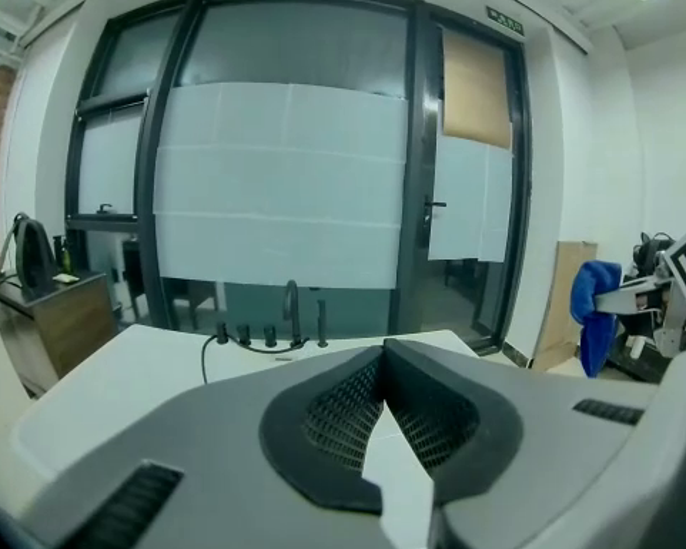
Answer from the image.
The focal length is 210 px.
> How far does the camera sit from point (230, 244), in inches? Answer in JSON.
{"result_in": 45.6}
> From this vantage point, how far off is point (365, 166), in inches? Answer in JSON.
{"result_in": 42.3}
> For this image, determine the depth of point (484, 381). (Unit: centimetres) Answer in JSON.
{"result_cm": 6.4}
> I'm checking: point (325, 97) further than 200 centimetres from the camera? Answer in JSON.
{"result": false}
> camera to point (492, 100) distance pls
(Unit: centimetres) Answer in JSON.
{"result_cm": 92.5}
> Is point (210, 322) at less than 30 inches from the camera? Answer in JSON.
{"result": false}
